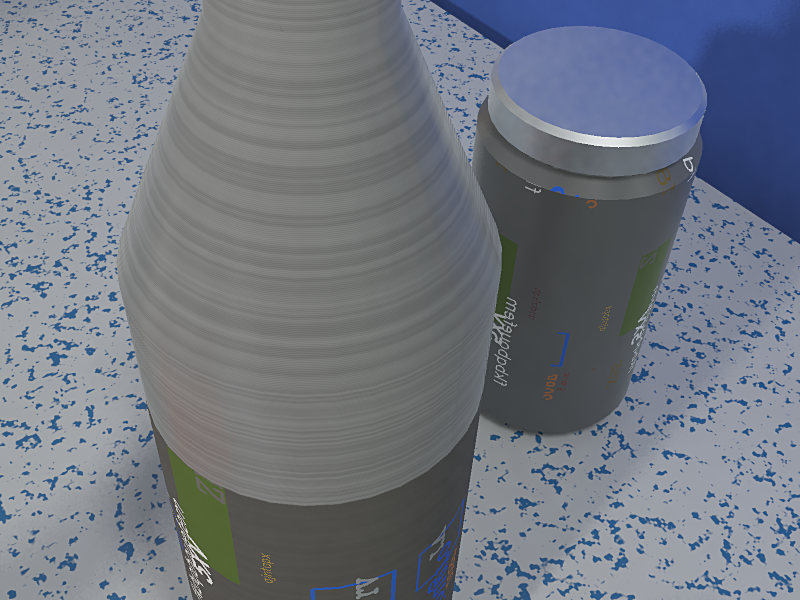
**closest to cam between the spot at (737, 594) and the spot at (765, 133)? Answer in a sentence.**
It looks like the spot at (737, 594) is nearer.

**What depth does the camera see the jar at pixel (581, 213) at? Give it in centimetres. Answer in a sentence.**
The depth is 30.8 cm.

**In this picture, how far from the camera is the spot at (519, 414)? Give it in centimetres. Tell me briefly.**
Roughly 38.3 cm.

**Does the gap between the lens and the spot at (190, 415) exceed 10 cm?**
yep

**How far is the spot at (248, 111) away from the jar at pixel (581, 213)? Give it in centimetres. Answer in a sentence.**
That's roughly 17.7 cm.

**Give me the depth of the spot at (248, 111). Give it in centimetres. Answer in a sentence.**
It's about 15.0 cm away.

